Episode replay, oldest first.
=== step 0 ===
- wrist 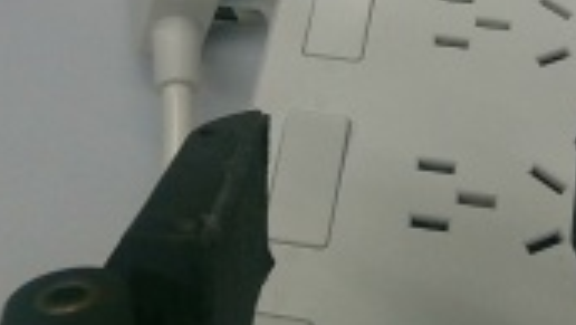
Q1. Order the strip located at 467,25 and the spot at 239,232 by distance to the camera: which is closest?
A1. The spot at 239,232

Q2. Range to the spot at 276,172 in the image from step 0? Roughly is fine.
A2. 16 centimeters

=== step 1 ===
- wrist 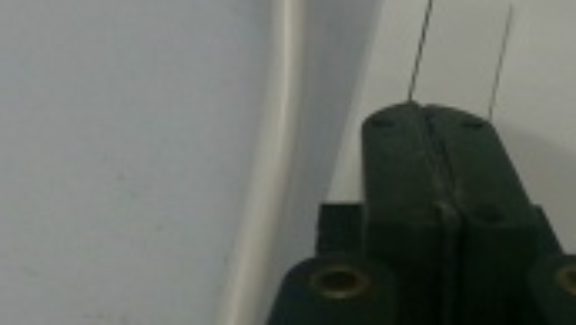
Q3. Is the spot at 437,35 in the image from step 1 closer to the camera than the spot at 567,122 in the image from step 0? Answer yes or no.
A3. Yes

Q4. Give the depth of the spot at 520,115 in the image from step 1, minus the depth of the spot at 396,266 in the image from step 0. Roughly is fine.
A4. -3 centimeters

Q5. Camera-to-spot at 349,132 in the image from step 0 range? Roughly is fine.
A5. 16 centimeters

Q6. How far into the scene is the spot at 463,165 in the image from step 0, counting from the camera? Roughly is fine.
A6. 15 centimeters

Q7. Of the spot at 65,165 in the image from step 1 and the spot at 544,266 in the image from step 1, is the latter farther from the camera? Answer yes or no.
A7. No

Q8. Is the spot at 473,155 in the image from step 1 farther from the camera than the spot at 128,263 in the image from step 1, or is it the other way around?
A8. The spot at 128,263 in the image from step 1

